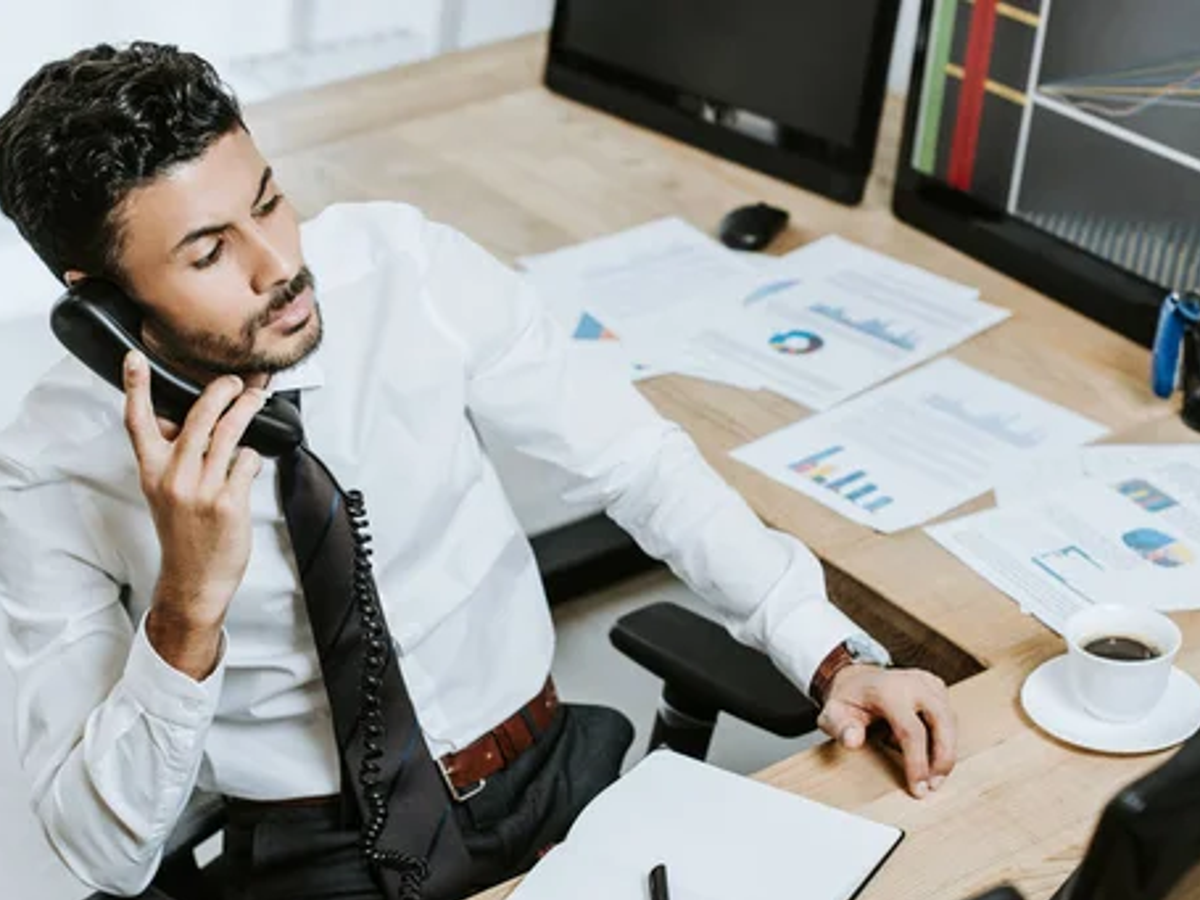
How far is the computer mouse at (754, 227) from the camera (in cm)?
247.3
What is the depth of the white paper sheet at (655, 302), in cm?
239.3
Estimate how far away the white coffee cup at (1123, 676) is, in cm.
158.3
